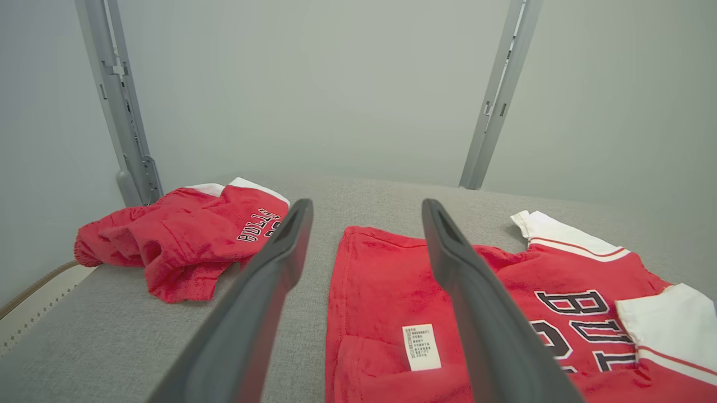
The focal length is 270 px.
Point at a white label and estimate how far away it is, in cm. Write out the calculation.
Location: (419, 340)
Endpoints: (406, 350), (436, 344)
Size in the image = sqrt((436 - 406)^2 + (350 - 344)^2) = 31 px
Real size ≈ 2.5 cm
Distance from the camera = focal length * real size / size in the image = 270 * 2.5 / 31 = 21.8 cm
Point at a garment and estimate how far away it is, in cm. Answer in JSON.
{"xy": [611, 317], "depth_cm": 26.9}
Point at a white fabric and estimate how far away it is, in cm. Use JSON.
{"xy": [544, 230], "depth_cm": 36.9}
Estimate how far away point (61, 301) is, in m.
0.27
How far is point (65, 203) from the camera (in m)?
0.55
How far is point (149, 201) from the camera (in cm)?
86.6
